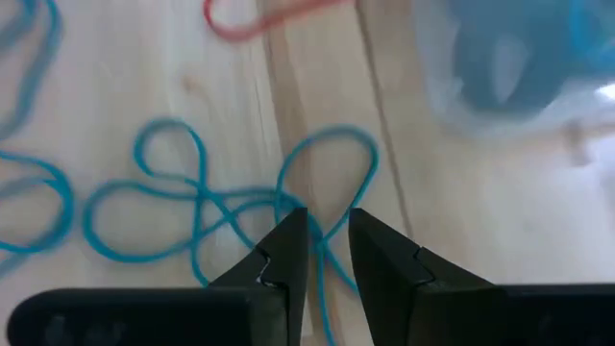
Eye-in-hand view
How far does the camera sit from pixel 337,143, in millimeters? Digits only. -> 131
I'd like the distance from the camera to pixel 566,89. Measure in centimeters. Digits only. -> 12.5
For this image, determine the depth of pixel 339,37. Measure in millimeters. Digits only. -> 138
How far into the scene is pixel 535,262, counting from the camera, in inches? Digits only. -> 5.0
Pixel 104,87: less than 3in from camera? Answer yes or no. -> no
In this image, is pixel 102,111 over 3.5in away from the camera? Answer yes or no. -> yes
